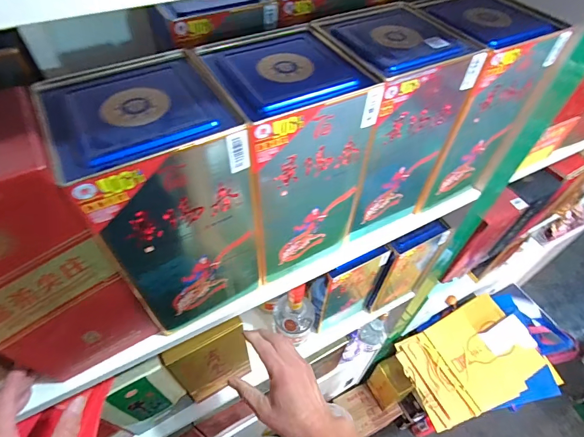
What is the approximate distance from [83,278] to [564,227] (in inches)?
70.62

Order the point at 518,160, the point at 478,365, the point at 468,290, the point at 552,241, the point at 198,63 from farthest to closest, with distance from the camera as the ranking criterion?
the point at 552,241 → the point at 468,290 → the point at 478,365 → the point at 518,160 → the point at 198,63

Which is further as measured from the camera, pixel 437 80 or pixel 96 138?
pixel 437 80

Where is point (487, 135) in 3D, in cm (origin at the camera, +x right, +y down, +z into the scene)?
(28.1, -12.0, 50.6)

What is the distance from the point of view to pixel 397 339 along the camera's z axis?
4.262ft

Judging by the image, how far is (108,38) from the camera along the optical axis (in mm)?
509

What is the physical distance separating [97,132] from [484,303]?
4.590 feet

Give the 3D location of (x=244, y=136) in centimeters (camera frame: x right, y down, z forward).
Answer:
(-3.9, -6.7, 28.6)

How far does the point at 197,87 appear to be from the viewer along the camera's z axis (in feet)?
1.033

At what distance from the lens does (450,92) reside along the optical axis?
15.64 inches

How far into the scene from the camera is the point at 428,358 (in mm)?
1221

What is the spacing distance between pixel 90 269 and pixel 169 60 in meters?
0.210

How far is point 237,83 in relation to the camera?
0.326 meters

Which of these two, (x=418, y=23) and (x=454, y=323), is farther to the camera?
(x=454, y=323)

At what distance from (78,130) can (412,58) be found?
12.69 inches

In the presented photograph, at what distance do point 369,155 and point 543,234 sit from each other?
1537mm

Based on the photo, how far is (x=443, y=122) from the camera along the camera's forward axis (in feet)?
1.420

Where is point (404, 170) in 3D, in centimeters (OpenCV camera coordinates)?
(15.0, -6.5, 47.2)

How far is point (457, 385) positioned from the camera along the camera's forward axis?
1171 mm

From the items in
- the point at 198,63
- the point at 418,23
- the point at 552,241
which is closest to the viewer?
the point at 198,63

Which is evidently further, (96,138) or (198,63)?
(198,63)

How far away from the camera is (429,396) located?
3.836 ft

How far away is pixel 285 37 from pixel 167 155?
8.61 inches
